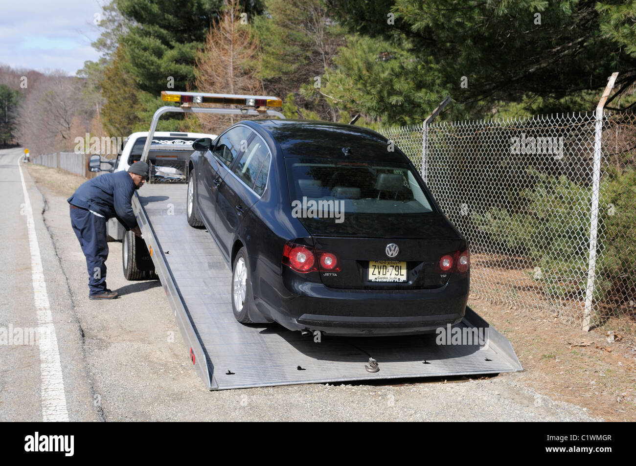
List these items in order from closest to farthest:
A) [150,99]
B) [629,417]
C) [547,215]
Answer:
[629,417]
[547,215]
[150,99]

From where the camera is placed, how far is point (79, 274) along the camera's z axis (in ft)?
28.8

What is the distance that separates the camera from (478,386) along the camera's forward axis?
5027mm

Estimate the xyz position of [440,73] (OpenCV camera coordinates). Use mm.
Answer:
(1797, -2349, 8516)

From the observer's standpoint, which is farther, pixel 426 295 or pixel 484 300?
pixel 484 300

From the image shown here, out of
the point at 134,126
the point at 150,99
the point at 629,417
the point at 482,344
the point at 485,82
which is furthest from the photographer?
the point at 134,126

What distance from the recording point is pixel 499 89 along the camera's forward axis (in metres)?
8.98

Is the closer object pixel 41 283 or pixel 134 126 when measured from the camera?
pixel 41 283

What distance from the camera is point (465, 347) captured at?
554 cm

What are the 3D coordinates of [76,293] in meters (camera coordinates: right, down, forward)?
(-3.20, 0.80, 7.64)

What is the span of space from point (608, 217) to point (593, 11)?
10.4ft

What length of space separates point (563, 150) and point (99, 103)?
7044cm

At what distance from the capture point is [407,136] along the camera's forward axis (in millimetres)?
9062

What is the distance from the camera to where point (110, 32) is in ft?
170

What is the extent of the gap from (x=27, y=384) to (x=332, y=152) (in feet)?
10.9

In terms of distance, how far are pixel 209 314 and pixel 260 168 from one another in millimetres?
1447

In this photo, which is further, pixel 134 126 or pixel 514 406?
pixel 134 126

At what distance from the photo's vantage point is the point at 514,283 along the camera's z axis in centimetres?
802

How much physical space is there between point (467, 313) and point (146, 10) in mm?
29467

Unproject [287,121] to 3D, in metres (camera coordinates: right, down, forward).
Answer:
(-0.33, -1.23, 6.35)

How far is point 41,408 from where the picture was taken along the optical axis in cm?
426

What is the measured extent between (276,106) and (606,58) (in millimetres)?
4664

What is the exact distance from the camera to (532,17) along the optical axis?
6871 mm
